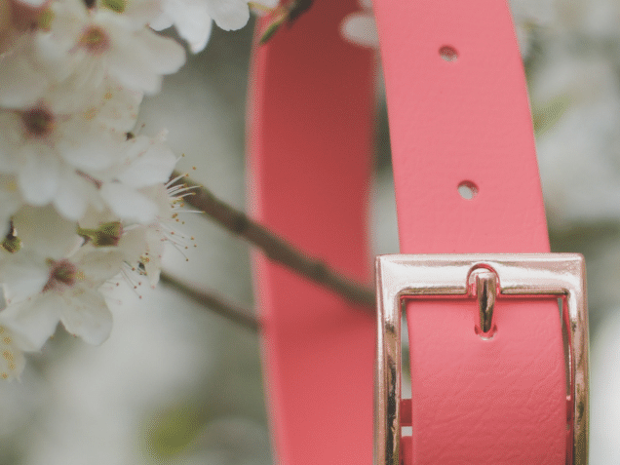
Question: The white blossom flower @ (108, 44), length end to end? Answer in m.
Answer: 0.021 m

